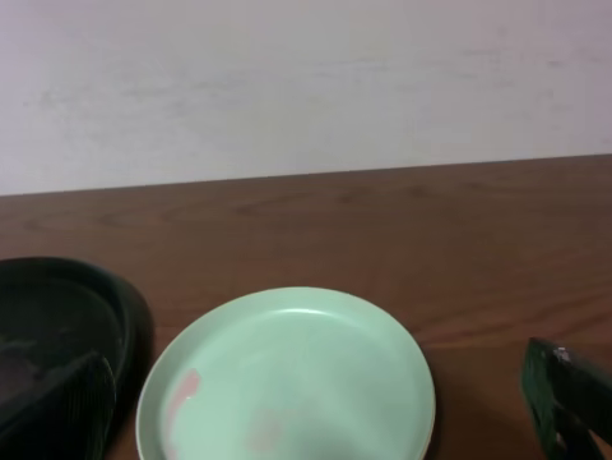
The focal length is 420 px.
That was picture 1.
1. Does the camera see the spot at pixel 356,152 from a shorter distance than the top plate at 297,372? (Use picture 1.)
no
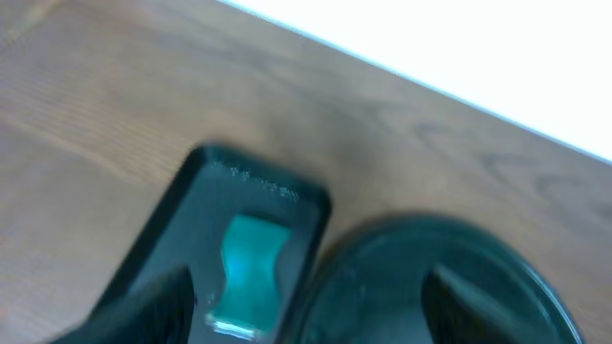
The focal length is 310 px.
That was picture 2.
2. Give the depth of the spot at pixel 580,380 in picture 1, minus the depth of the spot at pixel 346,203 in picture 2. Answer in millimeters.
-346 mm
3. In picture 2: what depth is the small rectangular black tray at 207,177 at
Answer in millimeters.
407 mm
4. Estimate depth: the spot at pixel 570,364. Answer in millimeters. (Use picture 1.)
78 mm
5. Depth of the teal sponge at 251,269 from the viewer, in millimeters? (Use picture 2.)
343 mm
